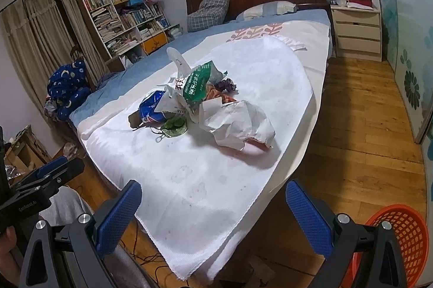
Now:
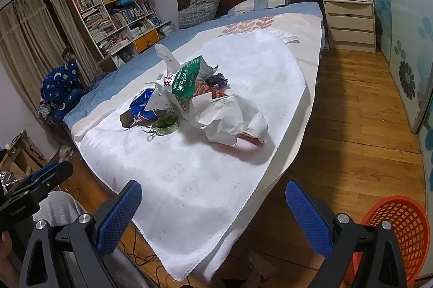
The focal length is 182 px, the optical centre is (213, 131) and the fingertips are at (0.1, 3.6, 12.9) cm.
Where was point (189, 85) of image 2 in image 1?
[200, 89]
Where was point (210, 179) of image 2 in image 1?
[218, 182]
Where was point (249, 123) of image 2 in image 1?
[257, 129]
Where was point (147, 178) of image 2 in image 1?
[154, 179]
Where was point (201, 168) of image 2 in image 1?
[208, 171]
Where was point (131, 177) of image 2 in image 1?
[135, 177]
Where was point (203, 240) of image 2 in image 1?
[208, 241]
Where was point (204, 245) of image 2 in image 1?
[209, 245]
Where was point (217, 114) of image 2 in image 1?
[226, 118]
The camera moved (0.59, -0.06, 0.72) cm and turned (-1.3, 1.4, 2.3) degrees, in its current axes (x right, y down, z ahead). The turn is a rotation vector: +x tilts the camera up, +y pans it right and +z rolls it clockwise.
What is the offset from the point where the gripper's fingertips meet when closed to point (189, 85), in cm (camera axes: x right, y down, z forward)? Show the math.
Match in image 1: (200, 89)
Lens distortion: small
Without the rotation = (200, 89) rotated by (1.3, -1.4, -2.3) degrees = (194, 85)
Shift in x = 194 - 189 = 5 px, too small to triangulate
Depth ≈ 25.6 cm
Right of the camera ≈ -3.5 cm
Down from the camera ≈ -6.6 cm
From the fingertips = (right, down, depth) - fingertips = (-3.5, -6.6, 25.6) - (0.1, 3.6, 12.9) = (-3.6, -10.2, 12.7) cm
Would closing now pinch that exact spot? no
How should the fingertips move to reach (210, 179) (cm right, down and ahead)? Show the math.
Match in image 1: (218, 182)
Lens distortion: small
Without the rotation = (218, 182) rotated by (1.3, -1.4, -2.3) degrees = (215, 177)
Shift in x = 215 - 210 = 5 px, too small to triangulate
Depth ≈ 22.2 cm
Right of the camera ≈ -0.3 cm
Down from the camera ≈ 6.1 cm
From the fingertips = (right, down, depth) - fingertips = (-0.3, 6.1, 22.2) - (0.1, 3.6, 12.9) = (-0.4, 2.5, 9.3) cm
Would closing now pinch that exact spot? no
